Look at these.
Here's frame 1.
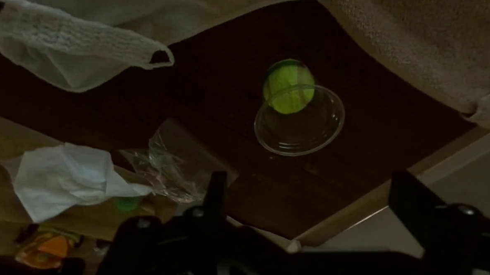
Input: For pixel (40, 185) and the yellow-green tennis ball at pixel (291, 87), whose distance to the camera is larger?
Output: pixel (40, 185)
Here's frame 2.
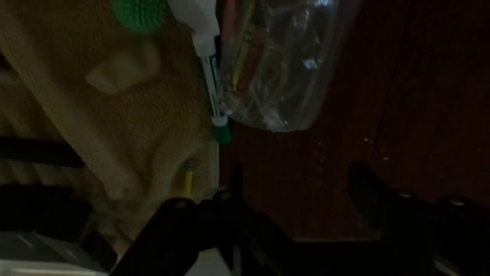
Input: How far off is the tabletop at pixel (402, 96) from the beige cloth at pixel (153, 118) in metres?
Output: 0.241 metres
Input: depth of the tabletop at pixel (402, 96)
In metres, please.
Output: 0.267 metres
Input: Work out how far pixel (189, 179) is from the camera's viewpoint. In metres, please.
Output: 0.337 metres
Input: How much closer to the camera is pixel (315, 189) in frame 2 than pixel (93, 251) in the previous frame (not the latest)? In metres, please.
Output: 0.258 metres
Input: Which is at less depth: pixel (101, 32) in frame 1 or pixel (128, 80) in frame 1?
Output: pixel (101, 32) in frame 1
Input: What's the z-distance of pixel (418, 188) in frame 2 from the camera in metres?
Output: 0.342 metres
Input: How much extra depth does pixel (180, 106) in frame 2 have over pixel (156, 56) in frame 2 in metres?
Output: 0.043 metres
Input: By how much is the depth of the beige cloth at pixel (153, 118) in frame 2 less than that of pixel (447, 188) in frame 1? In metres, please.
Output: 1.494 metres
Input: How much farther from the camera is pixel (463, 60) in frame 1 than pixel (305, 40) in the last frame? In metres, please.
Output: 0.174 metres
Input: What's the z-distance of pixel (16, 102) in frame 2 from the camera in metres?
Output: 0.270 metres
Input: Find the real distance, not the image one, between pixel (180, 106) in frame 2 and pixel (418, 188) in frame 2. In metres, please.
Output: 0.295 metres
